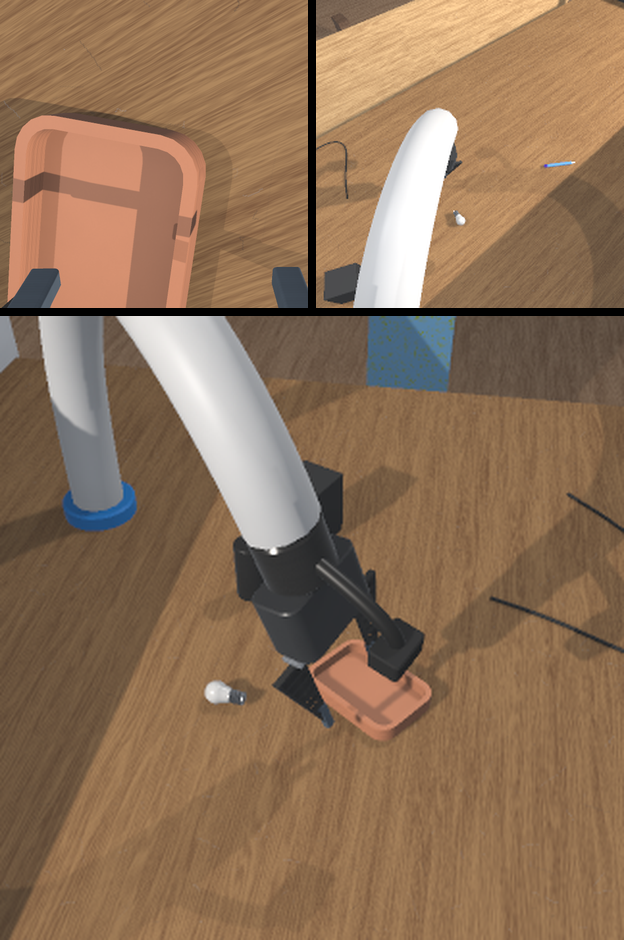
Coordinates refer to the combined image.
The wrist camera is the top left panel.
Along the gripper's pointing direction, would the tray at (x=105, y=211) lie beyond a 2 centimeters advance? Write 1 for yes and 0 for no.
1
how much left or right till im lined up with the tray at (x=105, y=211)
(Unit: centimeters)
Left 3.0 centimeters
